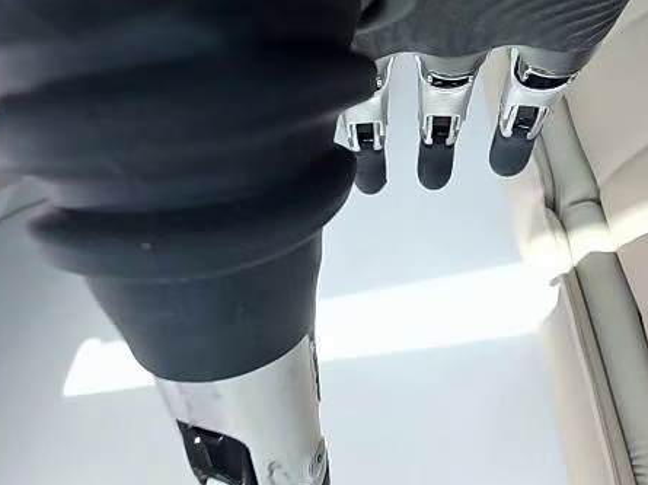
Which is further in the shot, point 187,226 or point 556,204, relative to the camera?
point 556,204

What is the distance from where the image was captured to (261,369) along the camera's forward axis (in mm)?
61

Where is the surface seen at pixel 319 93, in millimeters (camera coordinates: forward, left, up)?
(53, 0, 17)

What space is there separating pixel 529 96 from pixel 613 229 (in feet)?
1.90

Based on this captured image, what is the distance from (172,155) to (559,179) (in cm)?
78.2

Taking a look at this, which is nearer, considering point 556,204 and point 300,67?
point 300,67

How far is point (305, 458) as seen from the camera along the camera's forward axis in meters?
0.07

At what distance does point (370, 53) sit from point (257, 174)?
0.04 metres

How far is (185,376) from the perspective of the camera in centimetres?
5.9

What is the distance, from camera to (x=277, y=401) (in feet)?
0.21

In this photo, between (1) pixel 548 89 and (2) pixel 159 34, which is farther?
(1) pixel 548 89

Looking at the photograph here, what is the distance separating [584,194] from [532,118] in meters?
0.61

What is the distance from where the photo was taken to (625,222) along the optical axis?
1.902 ft

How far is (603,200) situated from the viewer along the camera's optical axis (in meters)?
0.63

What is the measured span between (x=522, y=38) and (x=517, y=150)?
99 millimetres

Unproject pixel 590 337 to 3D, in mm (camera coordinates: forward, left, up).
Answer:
(561, -364, -129)

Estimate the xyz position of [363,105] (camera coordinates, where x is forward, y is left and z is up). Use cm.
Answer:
(13.5, -1.2, 4.1)

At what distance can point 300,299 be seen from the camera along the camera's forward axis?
0.06 m

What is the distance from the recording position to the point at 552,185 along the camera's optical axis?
71.6 cm

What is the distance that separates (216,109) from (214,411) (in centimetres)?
4.0

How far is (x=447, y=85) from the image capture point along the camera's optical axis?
14.5 centimetres

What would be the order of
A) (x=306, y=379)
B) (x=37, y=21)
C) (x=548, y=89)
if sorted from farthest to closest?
(x=548, y=89), (x=306, y=379), (x=37, y=21)

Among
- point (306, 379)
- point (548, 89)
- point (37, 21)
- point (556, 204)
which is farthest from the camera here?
point (556, 204)
